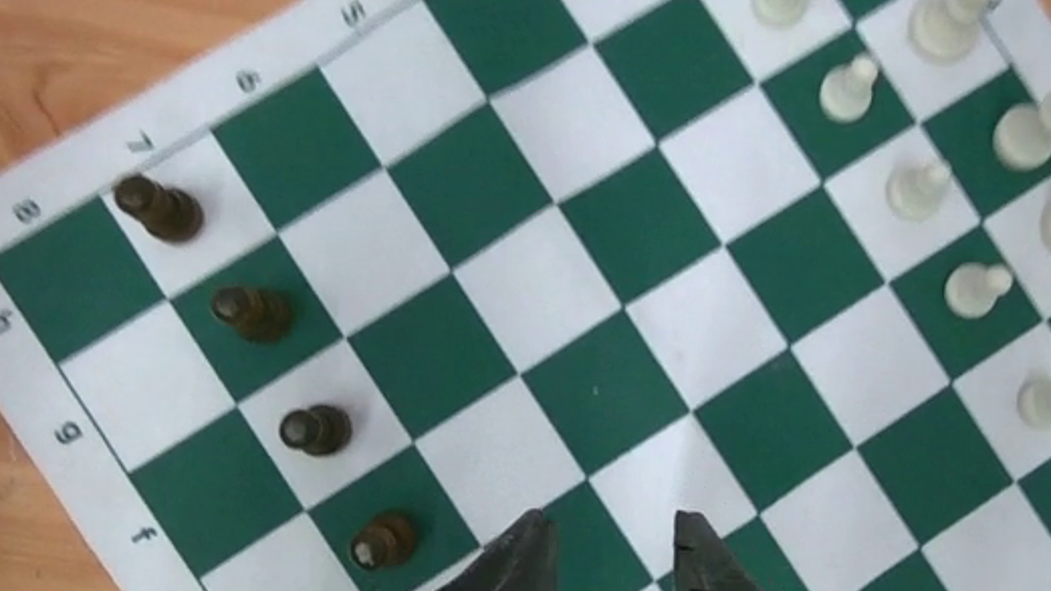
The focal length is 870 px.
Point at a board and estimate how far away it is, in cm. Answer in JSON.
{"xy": [509, 152], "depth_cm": 26.4}
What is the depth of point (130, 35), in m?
0.258
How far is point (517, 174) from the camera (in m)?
0.264
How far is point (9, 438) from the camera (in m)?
0.252
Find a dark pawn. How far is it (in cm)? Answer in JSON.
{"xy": [166, 210], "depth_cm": 23.9}
